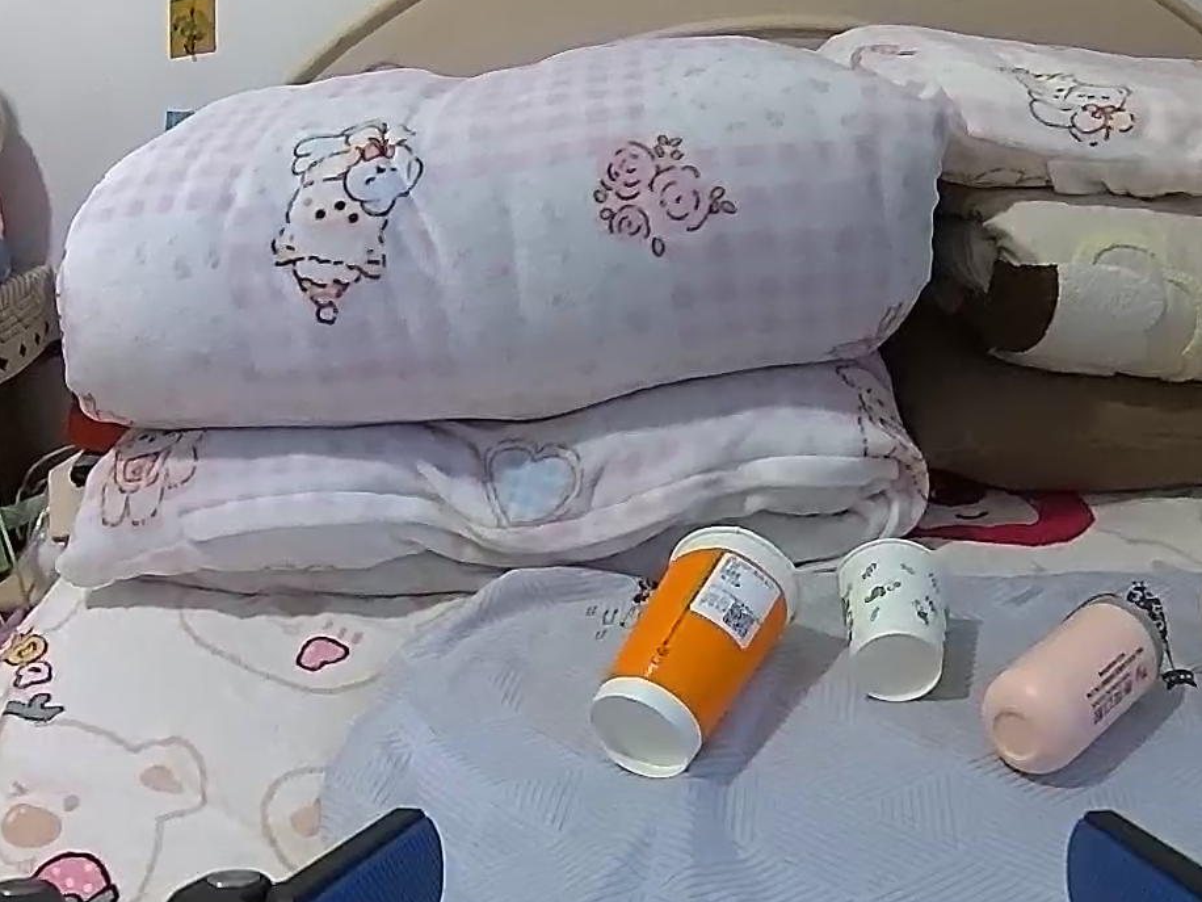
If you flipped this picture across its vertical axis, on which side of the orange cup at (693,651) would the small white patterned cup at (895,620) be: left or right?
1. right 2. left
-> 2
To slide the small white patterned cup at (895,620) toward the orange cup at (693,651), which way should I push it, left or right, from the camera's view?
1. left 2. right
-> 1
